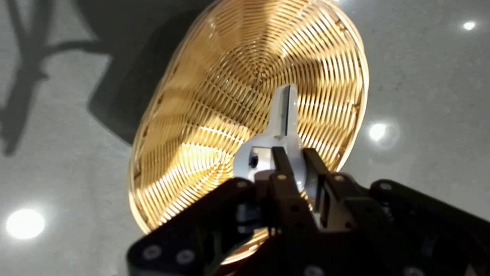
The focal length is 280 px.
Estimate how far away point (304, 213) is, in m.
0.095
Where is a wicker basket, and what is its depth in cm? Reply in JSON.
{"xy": [261, 44], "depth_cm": 24.7}
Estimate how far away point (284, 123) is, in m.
0.178
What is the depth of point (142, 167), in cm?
20.4
